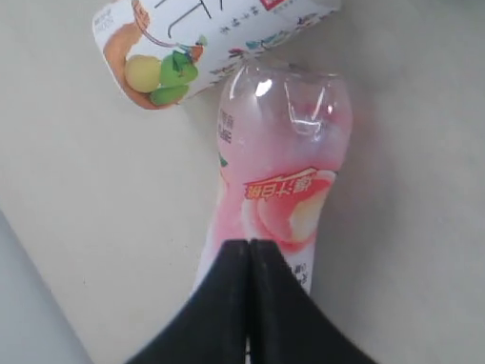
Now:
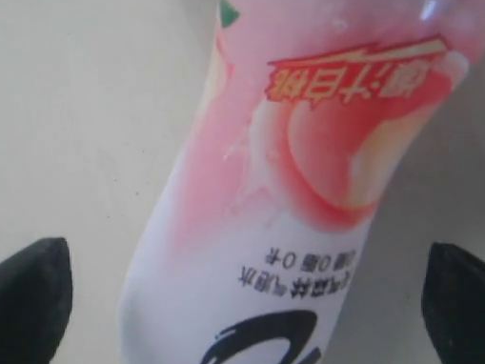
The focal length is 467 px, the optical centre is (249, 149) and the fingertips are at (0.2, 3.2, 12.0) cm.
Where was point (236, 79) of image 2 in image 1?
[231, 189]
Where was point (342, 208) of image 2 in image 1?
[290, 242]
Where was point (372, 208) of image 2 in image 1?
[309, 241]
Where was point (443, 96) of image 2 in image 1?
[327, 187]
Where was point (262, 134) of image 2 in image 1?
[247, 214]
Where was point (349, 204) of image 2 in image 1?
[293, 240]
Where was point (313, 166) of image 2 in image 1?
[272, 225]
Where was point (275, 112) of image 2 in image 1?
[251, 204]
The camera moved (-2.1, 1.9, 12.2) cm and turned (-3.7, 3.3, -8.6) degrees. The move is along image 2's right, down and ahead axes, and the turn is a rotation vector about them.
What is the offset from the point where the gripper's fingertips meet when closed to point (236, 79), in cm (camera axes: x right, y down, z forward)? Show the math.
In image 1: (231, 189)
Lens distortion: small
Corrected for the turn = (231, 189) rotated by (3.7, -3.3, 8.6) degrees = (201, 154)
Disparity in y = 154 - 79 = 75 px
Pixels from centre = 154 - 149 = 5 px
Depth = (focal length * move down - pixels from centre * move ahead) / disparity = (467 * 1.9 - 5 * 12.2) / 75 = (887.3 - 61) / 75 = 826.3 / 75 = 11.0 cm
Right of the camera = (x - centre x) * depth / focal length = (236 - 249) * 11.0 / 467 = -0.3 cm
Down from the camera = (y - centre y) * depth / focal length = (79 - 149) * 11.0 / 467 = -1.6 cm
From the fingertips = (right, down, depth) - fingertips = (-0.3, -1.6, 11.0) - (0.2, 3.2, 12.0) = (-0.5, -4.8, -1.0) cm
Would the fingertips close on that exact spot? no
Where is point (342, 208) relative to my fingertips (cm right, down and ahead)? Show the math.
In image 1: (290, 242)
Lens distortion: small
Corrected for the turn = (290, 242) rotated by (3.7, -3.3, 8.6) degrees = (251, 214)
Disparity in x = 251 - 342 = -91 px
Pixels from centre = 251 - 249 = 2 px
Depth = (focal length * move right - pixels from centre * move ahead) / disparity = (467 * (-2.1) - 2 * 12.2) / (-91) = (-980.7 - 24.4) / (-91) = -1005.1 / (-91) = 11.0 cm
Right of the camera = (x - centre x) * depth / focal length = (342 - 249) * 11.0 / 467 = 2.2 cm
Down from the camera = (y - centre y) * depth / focal length = (208 - 149) * 11.0 / 467 = 1.4 cm
From the fingertips = (right, down, depth) - fingertips = (2.2, 1.4, 11.0) - (0.2, 3.2, 12.0) = (2.0, -1.8, -1.0) cm
Would the fingertips close on that exact spot? no
